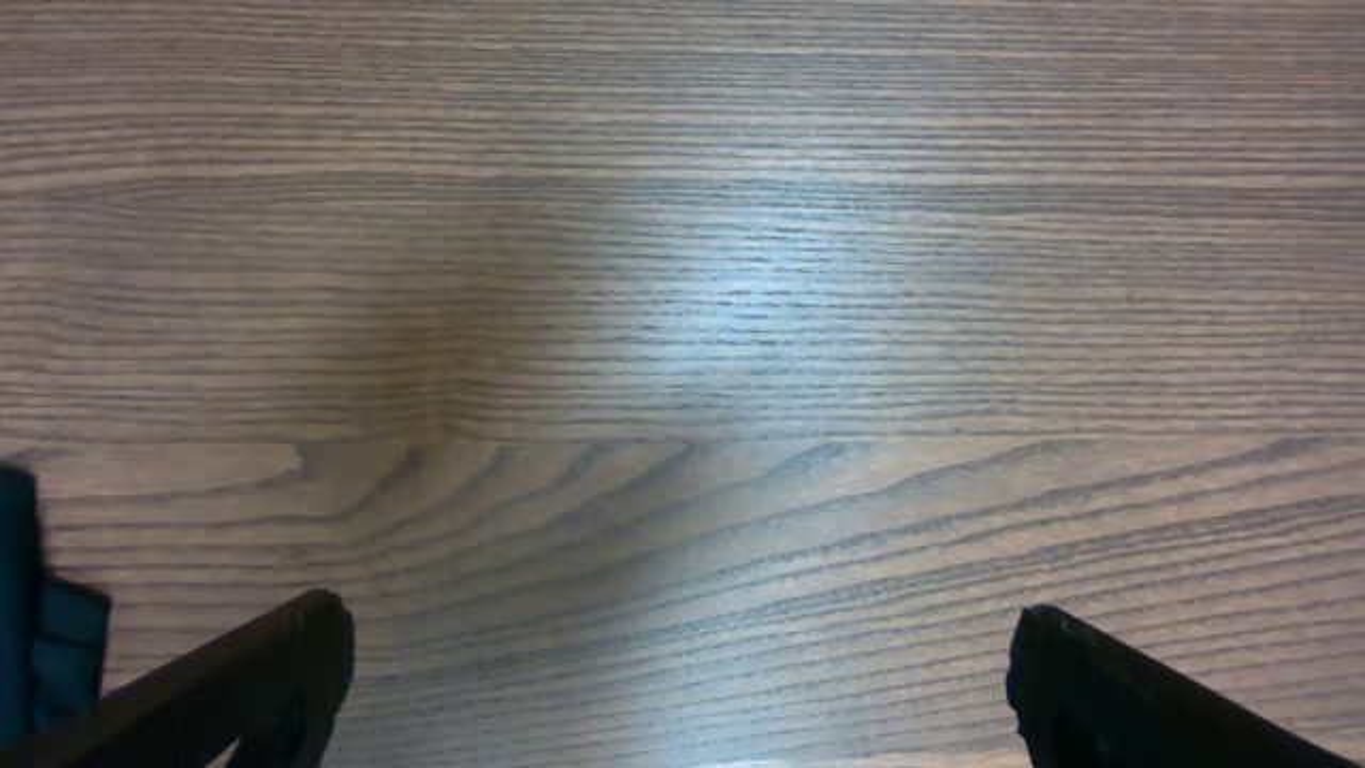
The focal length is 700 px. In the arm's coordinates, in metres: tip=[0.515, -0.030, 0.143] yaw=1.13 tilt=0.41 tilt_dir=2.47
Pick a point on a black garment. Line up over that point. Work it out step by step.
Black garment: pixel (54, 615)
Where the gripper would land: (641, 458)
Gap right in the picture ~ -0.188 m
Gap up in the picture ~ -0.049 m
Picture right, in the arm's axes = (cos(yaw), sin(yaw)) = (cos(1.13), sin(1.13)) = (0.427, 0.904)
Picture up, in the arm's axes = (-sin(yaw), cos(yaw)) = (-0.904, 0.427)
Move = gap right * picture right + gap up * picture up = -0.188 * (0.427, 0.904) + (-0.049) * (-0.904, 0.427) = (-0.036, -0.191) m
New position = tip + move = (0.515, -0.030) + (-0.036, -0.191) = (0.479, -0.221) m
Length of the move = sqrt((-0.036)**2 + (-0.191)**2) = 0.194 m
Already lined up (within 0.02 m)? 0.194 >= 0.02, so no
